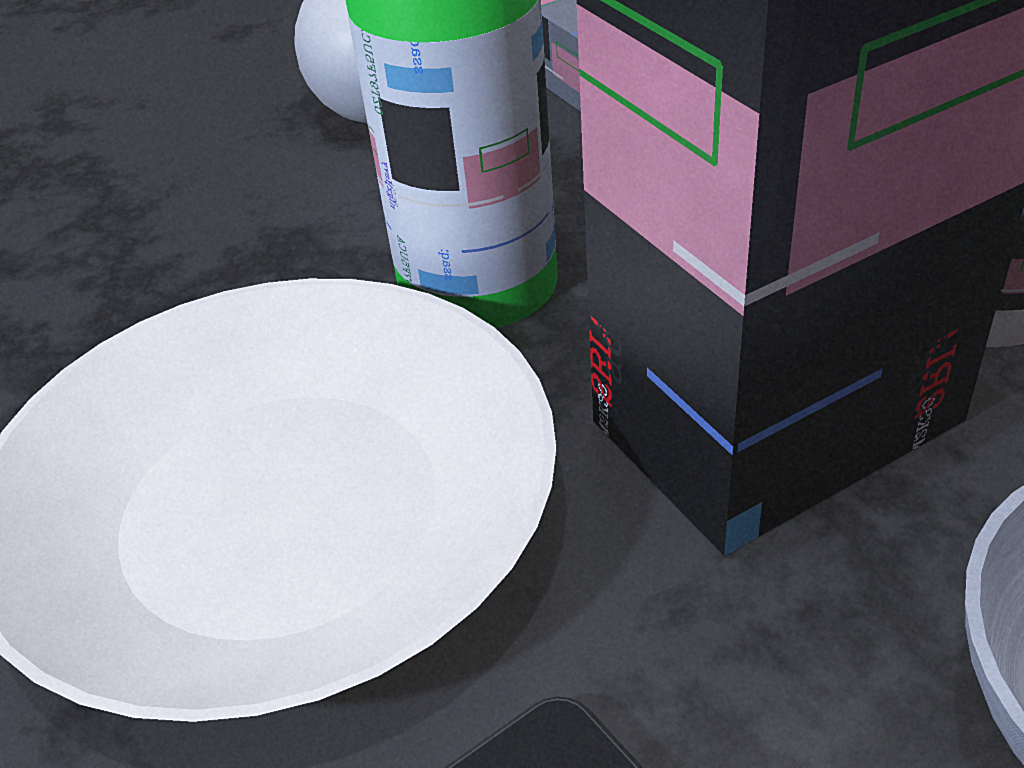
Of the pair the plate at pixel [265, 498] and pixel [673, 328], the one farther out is the plate at pixel [265, 498].
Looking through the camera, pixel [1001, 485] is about 0.318 metres away.
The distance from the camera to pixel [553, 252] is 0.391 metres.
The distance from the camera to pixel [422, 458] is 0.338 metres.
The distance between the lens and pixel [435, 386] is 0.350 metres.
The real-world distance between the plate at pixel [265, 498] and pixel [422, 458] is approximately 0.047 metres.
